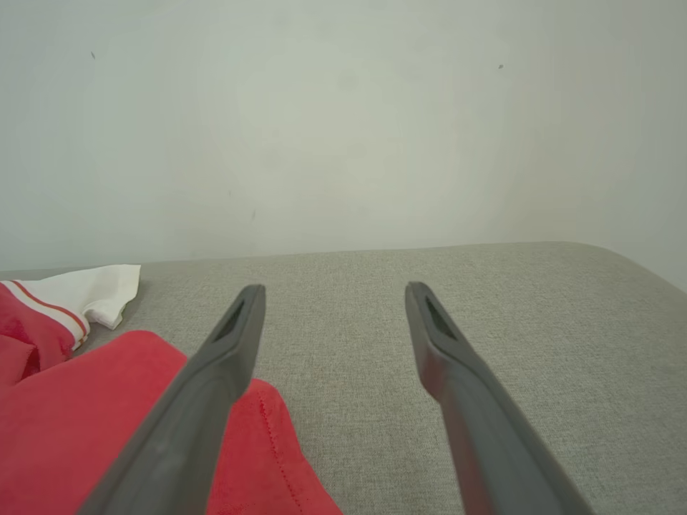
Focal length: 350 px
Would you say the point at [57, 262] or the point at [306, 356] is farther from the camera?

point at [57, 262]

Camera-to-point at [655, 322] range in millimetres? Leave out the unit.

277

Looking at this photo, is the point at [305, 415] farther from the camera than the point at [266, 89]? (Y/N)

N.

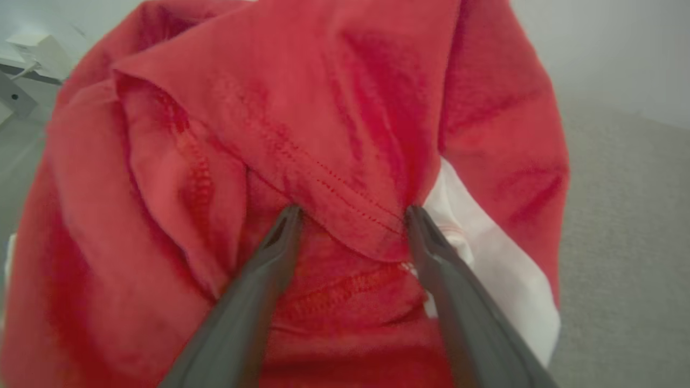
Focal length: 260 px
Would you say the point at [619, 328] or the point at [631, 159] is farther from the camera?

point at [631, 159]

Camera-to-point at [568, 310] range in millimetres? Leave out the unit.

112

Looking at this photo, is the point at [630, 291] farther from the camera than the point at [578, 105]? (Y/N)

N.

